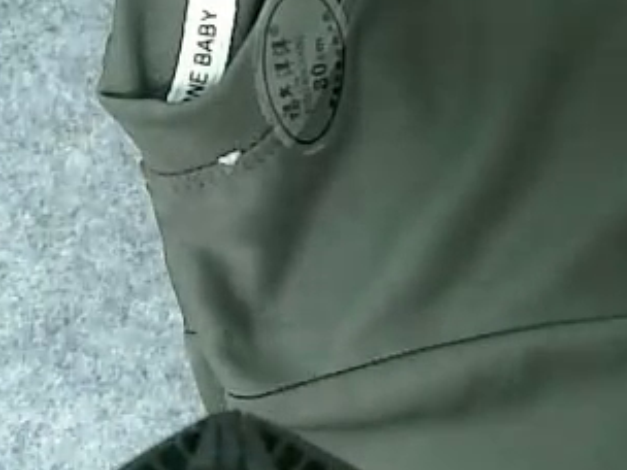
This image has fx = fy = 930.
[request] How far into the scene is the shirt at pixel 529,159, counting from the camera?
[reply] 8.9 in.
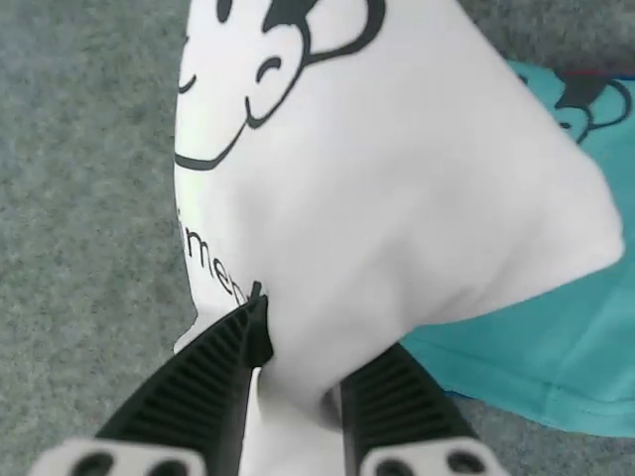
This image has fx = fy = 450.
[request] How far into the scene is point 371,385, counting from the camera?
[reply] 3.8 in.
